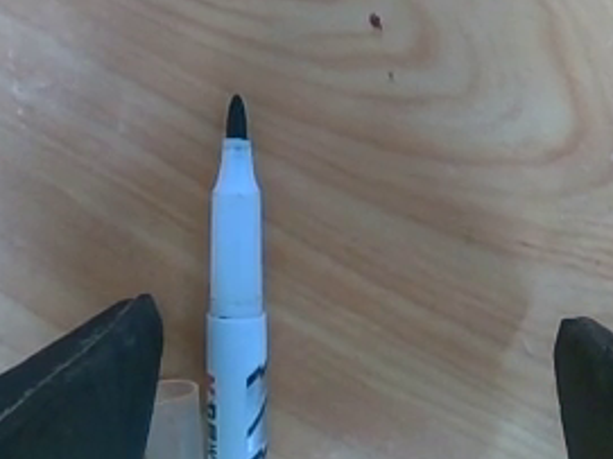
(1) Compute the norm of the vector from the point at (x=580, y=134) to the point at (x=344, y=19). Measure in centimeters. Digits only.
Solution: 4.8
(2) How long would a straight line from the point at (x=498, y=328) to the point at (x=412, y=78) be (centimeters)? Digits only.
Solution: 4.9
(3) How much distance separates the camera from the point at (x=412, y=78) (centimeters)? Digits only.
Solution: 15.3
(4) Estimate the camera's range to the point at (x=324, y=356). Measure in centimeters. Digits only.
Solution: 16.0
(5) Work out how far the point at (x=498, y=328) is from the camera's viewpoint. Measure in centimeters. Digits only.
Solution: 16.3
(6) How much distance separates the camera from the point at (x=580, y=134) (centimeters)? Digits only.
Solution: 15.9
(7) Would you say the point at (x=326, y=412) sits under 40 centimetres away from the camera? Return a boolean.
Solution: True
(8) Tell me how far into the scene the point at (x=347, y=304) sits, measured from the camera. Measure in centimeters. Digits only.
Solution: 15.9
